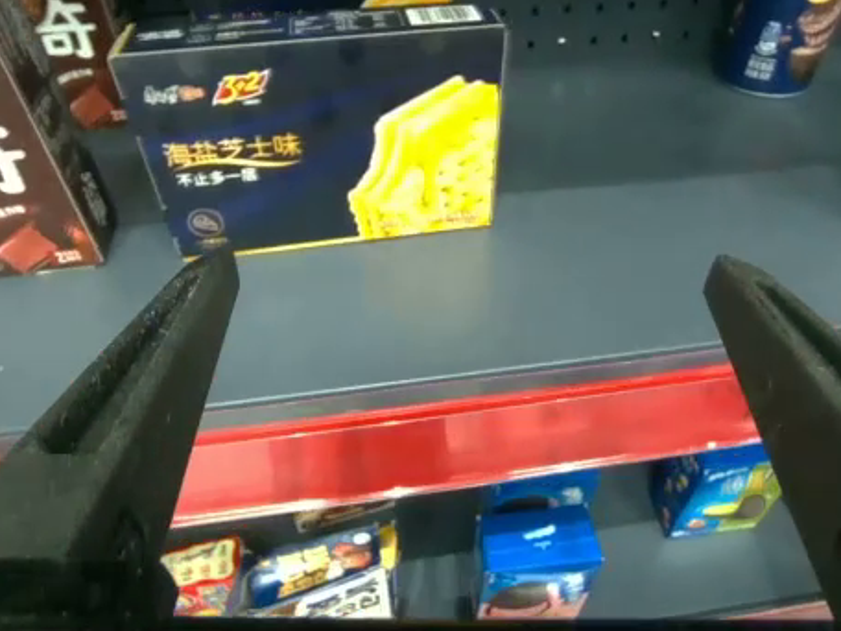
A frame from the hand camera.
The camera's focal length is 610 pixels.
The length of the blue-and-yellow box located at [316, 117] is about 15cm.
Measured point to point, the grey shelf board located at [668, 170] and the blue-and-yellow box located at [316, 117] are 21cm apart.
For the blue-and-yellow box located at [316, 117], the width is 10cm.
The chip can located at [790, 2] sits 38cm from the camera.
